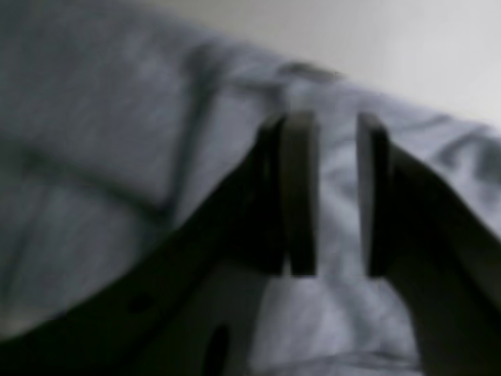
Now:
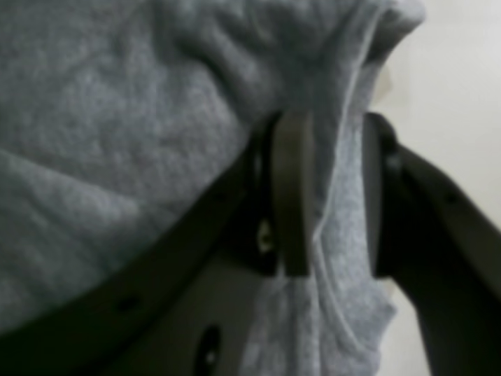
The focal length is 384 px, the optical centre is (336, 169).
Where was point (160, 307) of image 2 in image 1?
on the gripper
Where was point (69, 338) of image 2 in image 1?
on the gripper
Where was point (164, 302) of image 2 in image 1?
on the gripper
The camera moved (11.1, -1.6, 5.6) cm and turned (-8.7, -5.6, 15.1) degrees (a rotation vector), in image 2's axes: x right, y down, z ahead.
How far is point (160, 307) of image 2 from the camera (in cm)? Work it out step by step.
In image 1: it moves with the camera, so can't triangulate
Estimated depth ≈ 5.5 cm
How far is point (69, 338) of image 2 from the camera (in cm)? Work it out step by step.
In image 1: it moves with the camera, so can't triangulate
Estimated depth ≈ 5.0 cm
